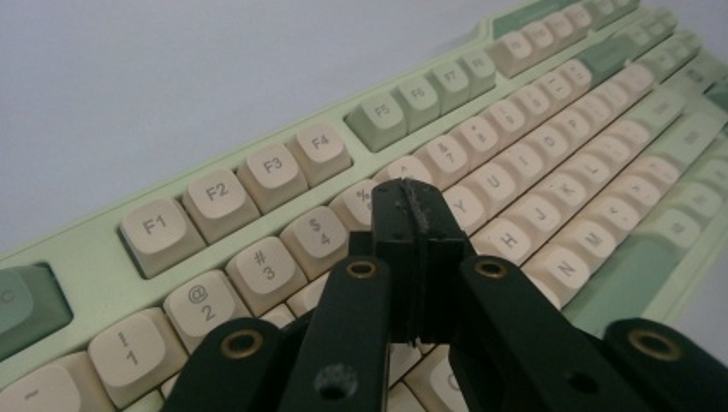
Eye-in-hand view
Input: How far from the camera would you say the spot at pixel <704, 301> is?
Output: 16.9 centimeters
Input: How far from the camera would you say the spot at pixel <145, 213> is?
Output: 10.3 centimeters
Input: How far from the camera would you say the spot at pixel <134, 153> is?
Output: 15.9 centimeters
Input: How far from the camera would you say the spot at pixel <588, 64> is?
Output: 18.3 centimeters
